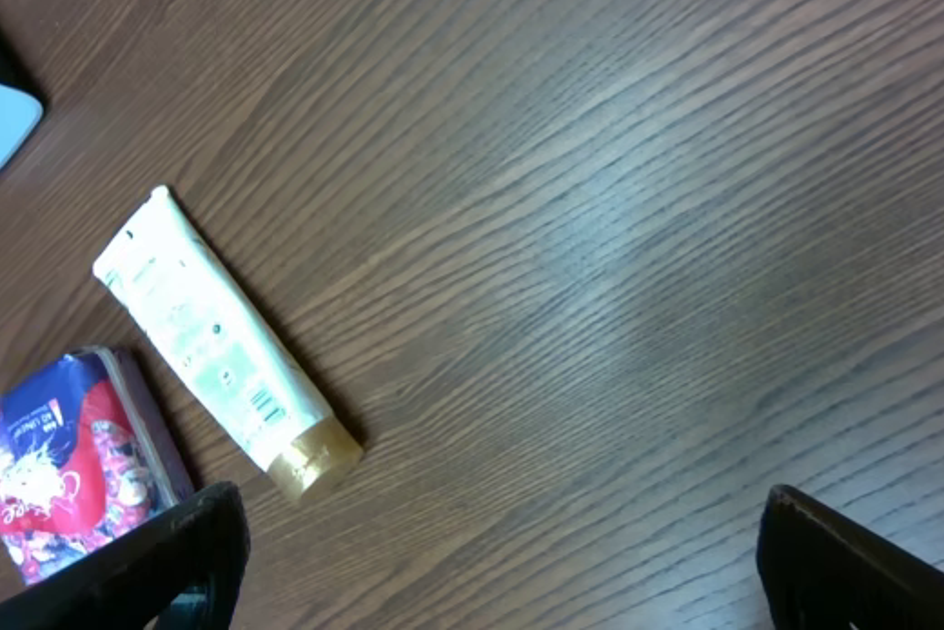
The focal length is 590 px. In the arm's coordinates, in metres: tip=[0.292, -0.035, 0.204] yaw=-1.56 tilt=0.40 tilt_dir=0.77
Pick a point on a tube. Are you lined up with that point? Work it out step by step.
Tube: pixel (160, 269)
Going straight down, the gripper lands at: (620, 313)
Gap right in the image: about -0.275 m
Gap up in the image: about 0.015 m
Image right, in the arm's axes = (cos(yaw), sin(yaw)) = (cos(-1.56), sin(-1.56)) = (0.011, -1.000)
Image up, in the arm's axes = (-sin(yaw), cos(yaw)) = (1.000, 0.011)
Move = gap right * image right + gap up * image up = -0.275 * (0.011, -1.000) + 0.015 * (1.000, 0.011) = (0.012, 0.275) m
New position = tip + move = (0.292, -0.035) + (0.012, 0.275) = (0.304, 0.240) m
Length of the move = sqrt(0.012^2 + 0.275^2) = 0.275 m
Lined up (within 0.02 m)? 0.275 >= 0.02, so no
